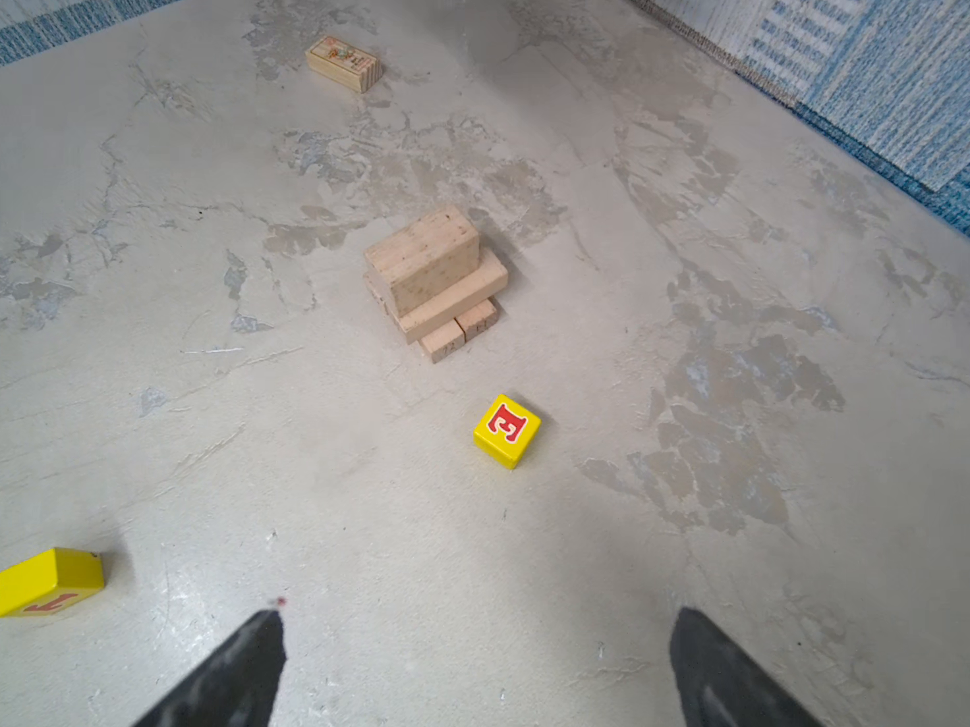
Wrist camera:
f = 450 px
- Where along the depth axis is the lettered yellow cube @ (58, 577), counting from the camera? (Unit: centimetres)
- 21.0 cm
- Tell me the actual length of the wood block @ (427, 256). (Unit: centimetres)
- 6.4 cm
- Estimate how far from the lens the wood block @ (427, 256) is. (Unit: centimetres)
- 24.5 cm
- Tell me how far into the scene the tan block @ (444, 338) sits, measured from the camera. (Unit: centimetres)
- 27.7 cm
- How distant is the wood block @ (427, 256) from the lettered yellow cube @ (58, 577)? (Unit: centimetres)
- 23.0 cm
